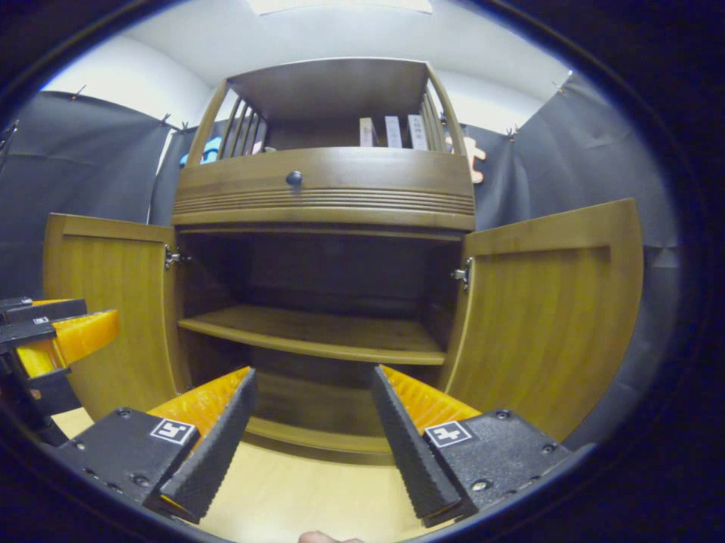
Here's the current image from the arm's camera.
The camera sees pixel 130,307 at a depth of 24.2 cm.
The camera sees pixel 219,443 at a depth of 5.7 cm.
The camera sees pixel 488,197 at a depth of 83.6 cm.
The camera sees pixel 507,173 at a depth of 84.6 cm.
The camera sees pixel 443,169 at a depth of 31.4 cm.
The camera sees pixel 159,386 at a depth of 28.1 cm.
